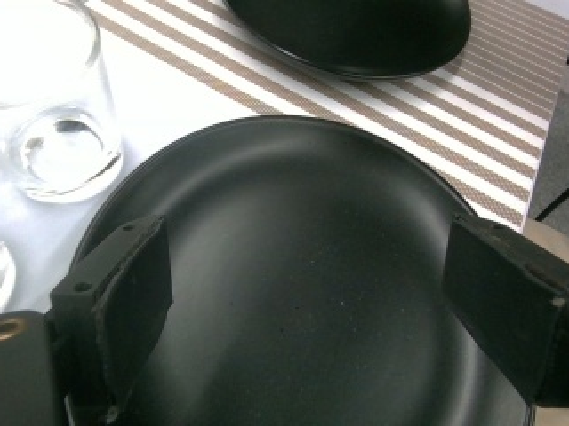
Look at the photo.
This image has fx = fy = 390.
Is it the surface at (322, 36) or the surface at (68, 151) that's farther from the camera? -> surface at (322, 36)
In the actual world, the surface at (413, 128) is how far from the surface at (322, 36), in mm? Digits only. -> 103
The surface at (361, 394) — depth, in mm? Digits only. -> 178
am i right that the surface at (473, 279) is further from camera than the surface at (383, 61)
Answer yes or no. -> no
